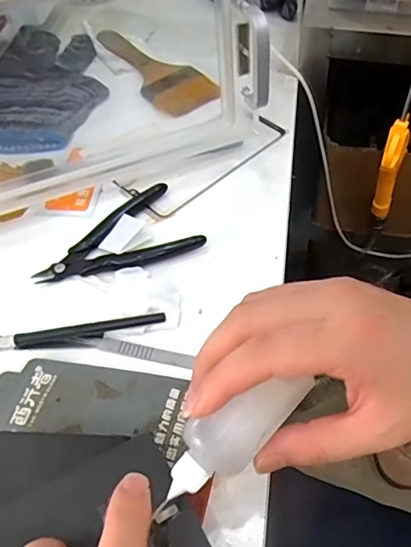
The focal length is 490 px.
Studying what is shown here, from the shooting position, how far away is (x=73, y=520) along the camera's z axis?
9.41 inches

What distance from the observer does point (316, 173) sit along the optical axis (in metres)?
0.599

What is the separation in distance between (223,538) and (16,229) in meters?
0.277

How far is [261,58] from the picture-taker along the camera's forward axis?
1.143 feet

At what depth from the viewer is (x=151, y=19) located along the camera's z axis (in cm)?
57.6

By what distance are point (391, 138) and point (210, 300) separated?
0.940 ft

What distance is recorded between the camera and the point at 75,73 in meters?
0.521

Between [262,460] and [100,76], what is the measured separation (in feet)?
1.415

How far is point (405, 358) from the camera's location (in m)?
0.202

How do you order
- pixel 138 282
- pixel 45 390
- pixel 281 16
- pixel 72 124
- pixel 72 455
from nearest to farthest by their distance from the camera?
pixel 72 455
pixel 45 390
pixel 138 282
pixel 72 124
pixel 281 16

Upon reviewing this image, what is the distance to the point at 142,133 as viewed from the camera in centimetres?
47.4

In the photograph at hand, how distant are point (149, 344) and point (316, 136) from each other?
339 millimetres

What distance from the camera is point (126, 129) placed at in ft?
1.578

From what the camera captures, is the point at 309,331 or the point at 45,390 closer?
the point at 309,331

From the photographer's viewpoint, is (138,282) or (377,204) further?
(377,204)

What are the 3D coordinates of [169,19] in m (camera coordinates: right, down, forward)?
(-0.036, -0.278, 0.574)

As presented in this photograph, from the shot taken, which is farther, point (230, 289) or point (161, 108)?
point (161, 108)

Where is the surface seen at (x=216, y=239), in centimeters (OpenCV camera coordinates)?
(1.0, -2.5, 38.8)

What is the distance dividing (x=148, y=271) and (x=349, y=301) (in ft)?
0.597

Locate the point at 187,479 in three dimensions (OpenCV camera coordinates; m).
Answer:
(-0.008, 0.095, 0.222)

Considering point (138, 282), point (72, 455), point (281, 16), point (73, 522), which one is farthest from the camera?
point (281, 16)

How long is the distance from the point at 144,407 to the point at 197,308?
82mm

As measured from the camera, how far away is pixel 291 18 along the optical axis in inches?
22.69
